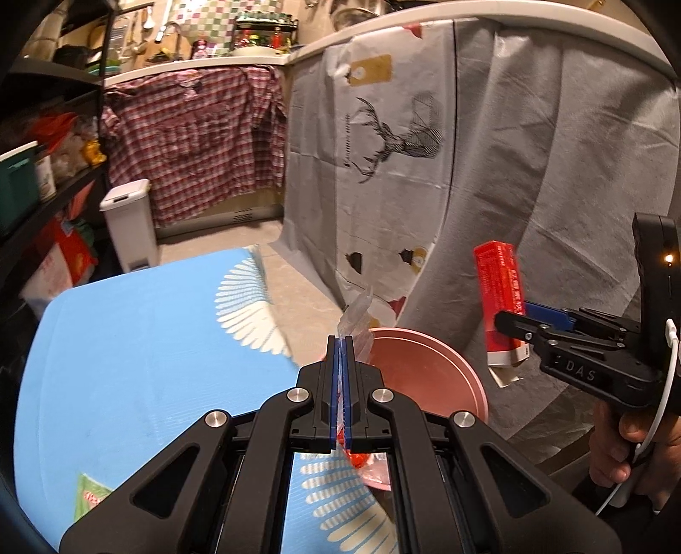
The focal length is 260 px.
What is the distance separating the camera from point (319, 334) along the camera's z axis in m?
0.748

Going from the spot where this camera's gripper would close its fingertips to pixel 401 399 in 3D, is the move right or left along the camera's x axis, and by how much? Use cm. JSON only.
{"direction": "right", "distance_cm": 2.0}

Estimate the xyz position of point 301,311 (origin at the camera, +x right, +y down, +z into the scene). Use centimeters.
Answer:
(-12.6, 10.6, 81.5)

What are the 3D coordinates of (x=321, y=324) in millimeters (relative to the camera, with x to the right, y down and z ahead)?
(-60, 142, 775)

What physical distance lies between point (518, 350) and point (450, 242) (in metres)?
0.211

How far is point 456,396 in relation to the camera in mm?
351

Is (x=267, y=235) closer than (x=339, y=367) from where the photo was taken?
No

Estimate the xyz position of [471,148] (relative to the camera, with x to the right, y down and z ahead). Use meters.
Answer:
(0.186, -0.185, 0.309)

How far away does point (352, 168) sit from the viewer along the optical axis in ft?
1.775

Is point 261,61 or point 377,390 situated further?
point 261,61

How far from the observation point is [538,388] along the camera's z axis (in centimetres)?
27.9

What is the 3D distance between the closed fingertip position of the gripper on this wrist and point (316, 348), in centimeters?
60.0

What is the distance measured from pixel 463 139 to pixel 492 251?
25.6cm

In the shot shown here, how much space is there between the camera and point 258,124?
2.966 ft

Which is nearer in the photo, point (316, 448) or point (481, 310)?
point (316, 448)

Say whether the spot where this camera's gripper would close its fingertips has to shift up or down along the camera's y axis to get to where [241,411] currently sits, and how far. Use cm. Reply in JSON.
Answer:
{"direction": "down", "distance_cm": 10.3}

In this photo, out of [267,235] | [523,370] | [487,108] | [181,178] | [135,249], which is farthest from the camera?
[267,235]

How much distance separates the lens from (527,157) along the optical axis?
25.6 cm

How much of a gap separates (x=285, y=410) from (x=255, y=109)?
3.648ft

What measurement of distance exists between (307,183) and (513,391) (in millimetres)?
842

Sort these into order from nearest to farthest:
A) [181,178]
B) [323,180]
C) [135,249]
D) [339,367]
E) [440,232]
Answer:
1. [339,367]
2. [440,232]
3. [323,180]
4. [135,249]
5. [181,178]

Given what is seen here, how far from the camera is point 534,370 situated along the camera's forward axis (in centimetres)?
29.2

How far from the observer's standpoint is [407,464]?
0.163ft

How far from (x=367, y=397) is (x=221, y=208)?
1272mm

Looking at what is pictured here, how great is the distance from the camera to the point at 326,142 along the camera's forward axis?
622 mm

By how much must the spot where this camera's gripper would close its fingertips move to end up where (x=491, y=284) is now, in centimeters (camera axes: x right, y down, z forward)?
(12.6, -2.9, 6.3)

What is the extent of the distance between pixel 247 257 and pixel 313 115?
0.559 meters
